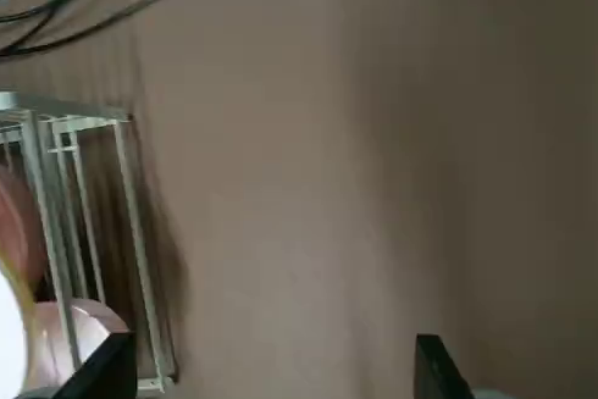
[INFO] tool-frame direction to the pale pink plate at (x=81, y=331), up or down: down
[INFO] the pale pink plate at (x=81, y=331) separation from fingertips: 31.0 cm
